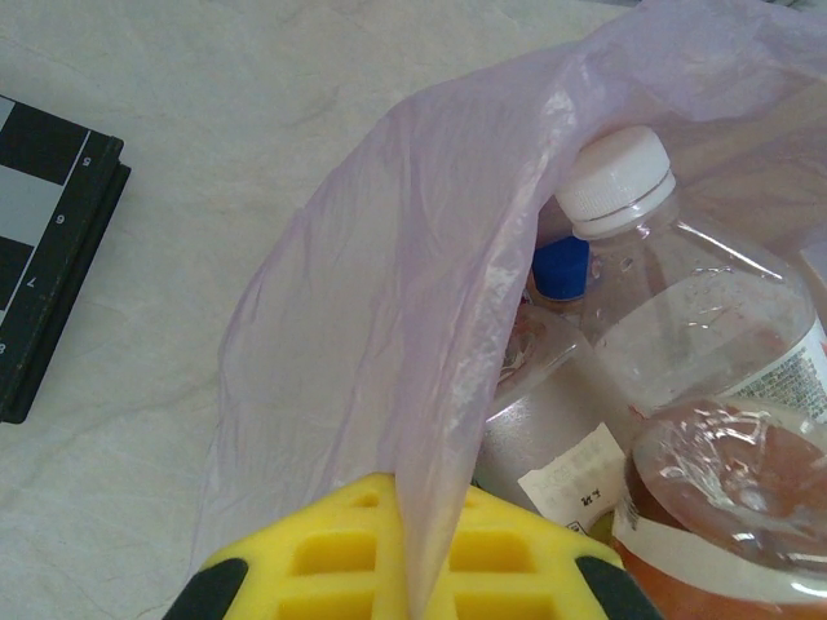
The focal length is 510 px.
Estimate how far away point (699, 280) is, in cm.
15.2
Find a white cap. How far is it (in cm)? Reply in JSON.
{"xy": [622, 180], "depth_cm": 14.2}
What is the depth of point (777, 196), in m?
0.181
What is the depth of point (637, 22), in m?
0.127
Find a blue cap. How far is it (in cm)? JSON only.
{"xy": [561, 269], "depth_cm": 18.7}
